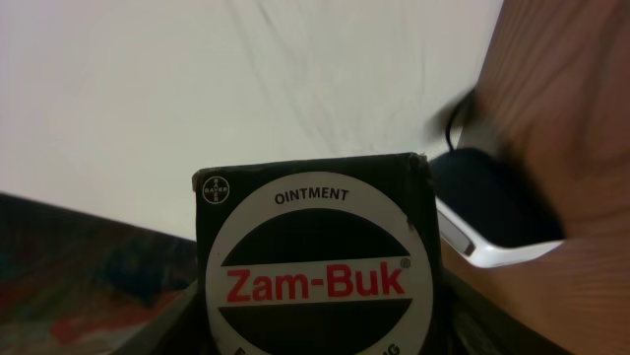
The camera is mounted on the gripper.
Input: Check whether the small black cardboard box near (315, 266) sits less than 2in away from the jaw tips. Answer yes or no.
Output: yes
